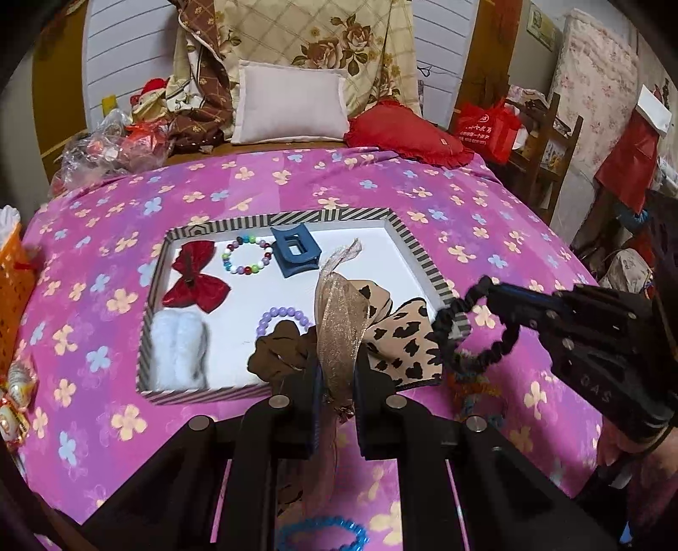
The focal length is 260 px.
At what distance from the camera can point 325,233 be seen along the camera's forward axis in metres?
0.37

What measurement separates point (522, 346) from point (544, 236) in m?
0.42

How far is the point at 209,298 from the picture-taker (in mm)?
259

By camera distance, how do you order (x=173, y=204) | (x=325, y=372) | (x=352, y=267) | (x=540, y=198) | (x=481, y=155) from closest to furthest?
(x=325, y=372) < (x=352, y=267) < (x=173, y=204) < (x=481, y=155) < (x=540, y=198)

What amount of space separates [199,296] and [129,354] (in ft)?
0.36

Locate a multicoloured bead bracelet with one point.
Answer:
[248,254]

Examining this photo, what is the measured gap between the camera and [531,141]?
33.87 inches

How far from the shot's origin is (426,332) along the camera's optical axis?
0.377 ft

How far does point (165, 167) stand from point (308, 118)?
0.47 metres

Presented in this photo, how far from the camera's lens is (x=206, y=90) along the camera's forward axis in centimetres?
58.8

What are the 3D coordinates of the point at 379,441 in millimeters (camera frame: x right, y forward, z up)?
(11, 65, -45)

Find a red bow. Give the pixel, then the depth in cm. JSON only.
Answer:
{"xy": [196, 279], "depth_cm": 26.7}

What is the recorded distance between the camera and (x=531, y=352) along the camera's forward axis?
0.28 m

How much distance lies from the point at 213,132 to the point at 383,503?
0.93 m

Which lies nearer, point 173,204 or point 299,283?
point 299,283

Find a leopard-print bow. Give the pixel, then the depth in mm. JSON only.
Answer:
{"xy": [403, 339], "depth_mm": 115}

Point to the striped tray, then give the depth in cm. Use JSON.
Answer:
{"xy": [415, 250], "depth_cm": 33.3}

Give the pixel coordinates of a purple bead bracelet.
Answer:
[281, 318]

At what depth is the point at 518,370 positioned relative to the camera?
10.04 inches

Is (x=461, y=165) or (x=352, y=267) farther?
(x=461, y=165)

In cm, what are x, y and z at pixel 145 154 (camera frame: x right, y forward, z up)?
(-56.4, 53.2, 37.9)

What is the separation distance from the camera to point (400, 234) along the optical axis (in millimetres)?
362
